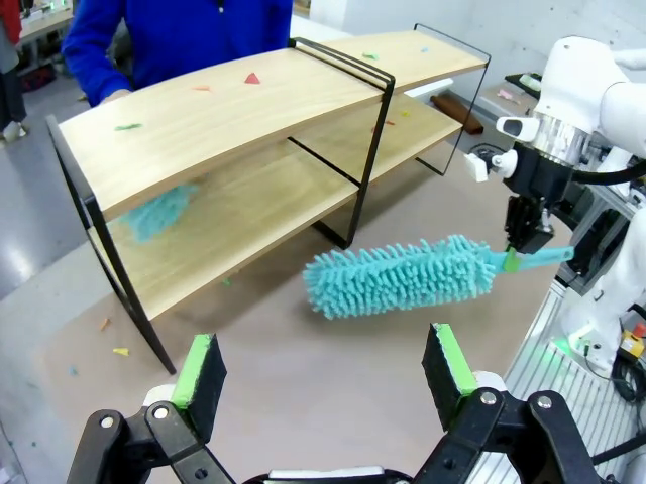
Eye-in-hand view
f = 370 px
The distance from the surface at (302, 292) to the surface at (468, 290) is 0.291 m.
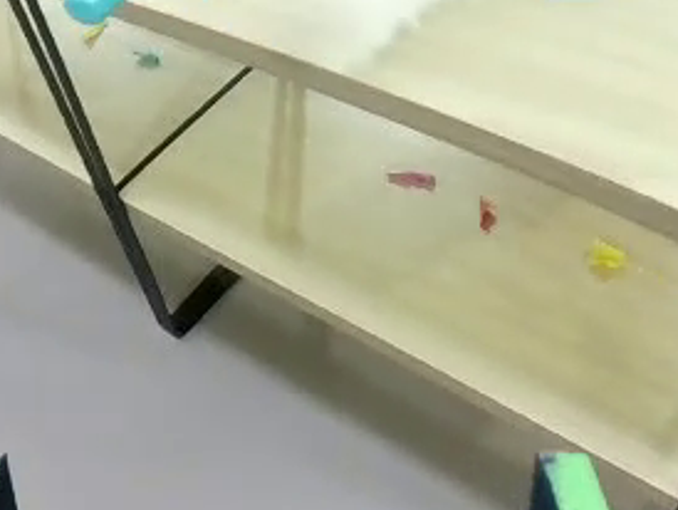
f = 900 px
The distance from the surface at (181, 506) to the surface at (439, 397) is 0.198 m.
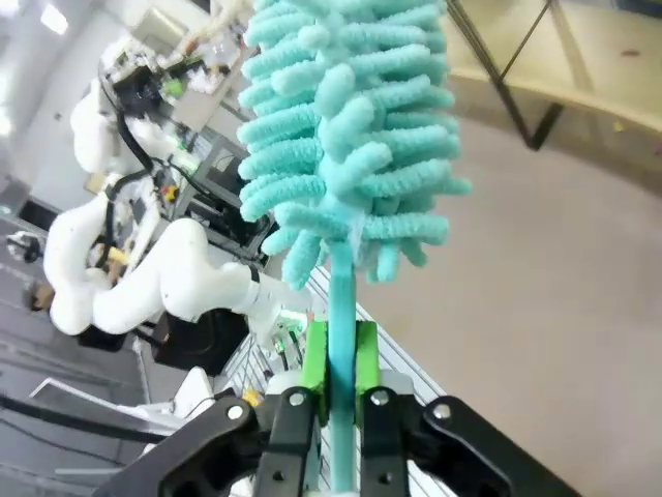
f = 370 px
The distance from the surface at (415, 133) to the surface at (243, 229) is 2.466 m.
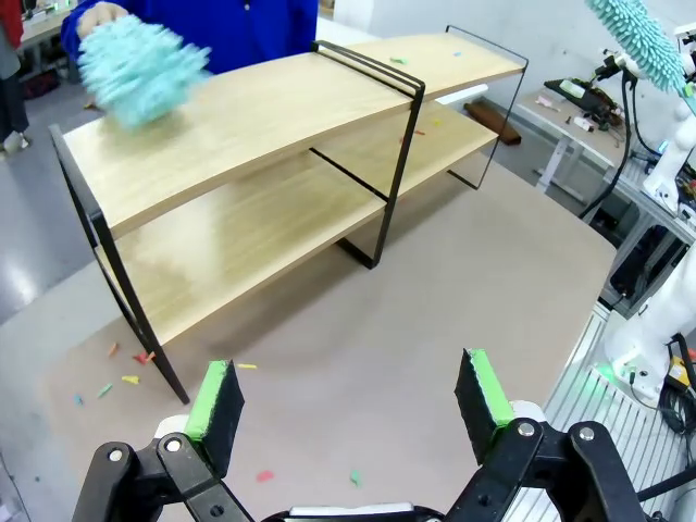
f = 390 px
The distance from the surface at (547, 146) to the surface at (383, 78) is 2.959 m.
